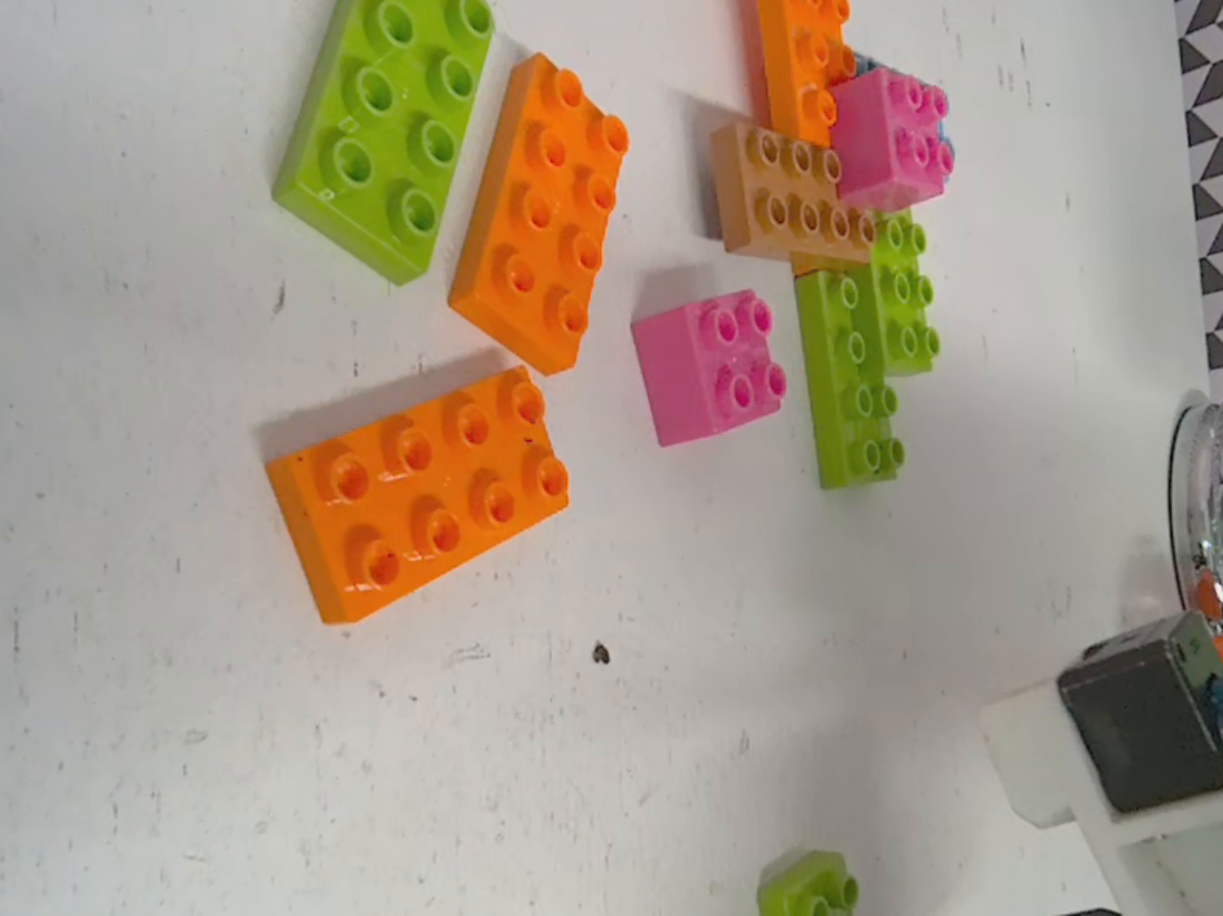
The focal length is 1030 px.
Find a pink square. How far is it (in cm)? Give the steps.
Position in the image: (707, 365)
Edge pixels: (645, 383), (769, 352)
Size in pixels = sqrt((769 - 645)^2 + (383 - 352)^2) = 128 px
Physical size: about 3.5 cm
Distance = focal length * physical size / size in pixels = 1030 * 3.5 / 128 = 28.2 cm
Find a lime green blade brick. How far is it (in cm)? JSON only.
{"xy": [366, 177], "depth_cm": 20.5}
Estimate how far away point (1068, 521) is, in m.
0.469
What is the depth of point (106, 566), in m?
0.176
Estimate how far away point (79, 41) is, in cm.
18.0
